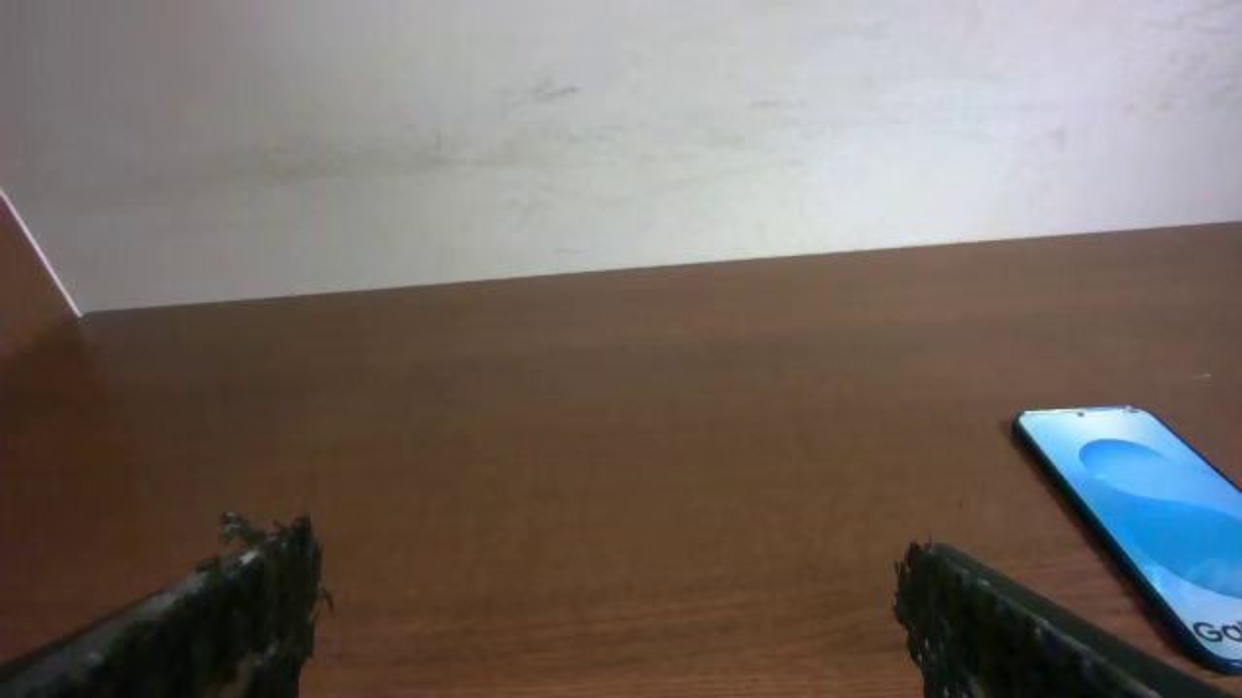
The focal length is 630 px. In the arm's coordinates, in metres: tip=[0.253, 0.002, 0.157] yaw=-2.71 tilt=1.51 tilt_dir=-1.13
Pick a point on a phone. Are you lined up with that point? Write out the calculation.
Phone: pixel (1157, 503)
Going straight down, the gripper lands: below the image
Error right in the image ~ 0.249 m
Error up in the image ~ 0.165 m
Image right, in the arm's axes = (cos(yaw), sin(yaw)) = (cos(-2.71), sin(-2.71)) = (-0.908, -0.418)
Image up, in the arm's axes = (-sin(yaw), cos(yaw)) = (0.418, -0.908)
Move = error right * image right + error up * image up = 0.249 * (-0.908, -0.418) + 0.165 * (0.418, -0.908) = (-0.157, -0.254) m
New position = tip + move = (0.253, 0.002) + (-0.157, -0.254) = (0.096, -0.252) m
Length of the move = sqrt((-0.157)**2 + (-0.254)**2) = 0.299 m
Lined up (within 0.02 m)? 0.299 >= 0.02, so no
